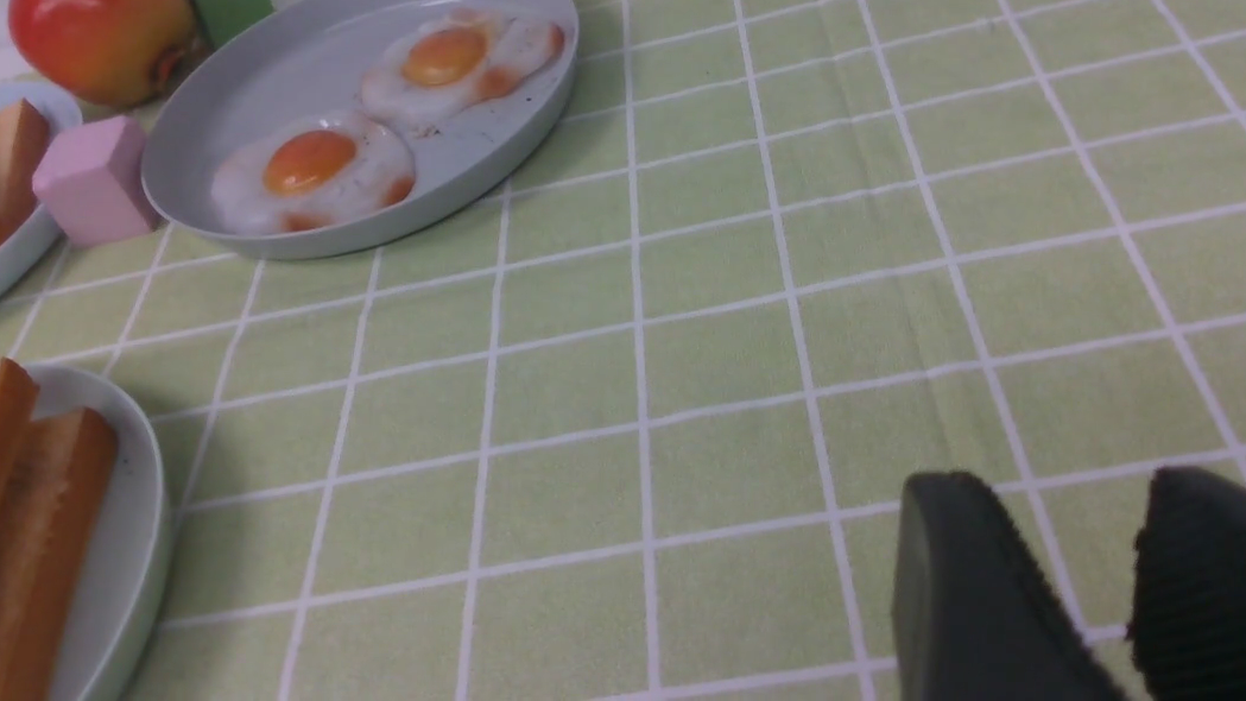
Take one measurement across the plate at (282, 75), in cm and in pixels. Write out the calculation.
Actual size ≈ 18.6 cm
Edges: (155, 206), (578, 18)
Size in pixels = sqrt((578 - 155)^2 + (206 - 18)^2) = 463 px
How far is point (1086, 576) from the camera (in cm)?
24.7
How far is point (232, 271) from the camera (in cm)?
41.1
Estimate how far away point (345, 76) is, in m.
0.49
